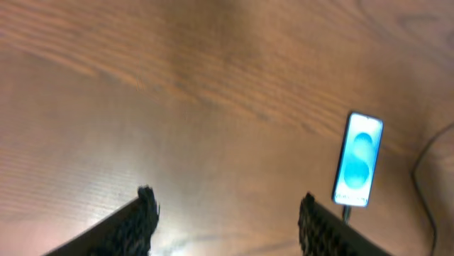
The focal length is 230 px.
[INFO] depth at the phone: 40 cm
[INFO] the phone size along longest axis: 16 cm
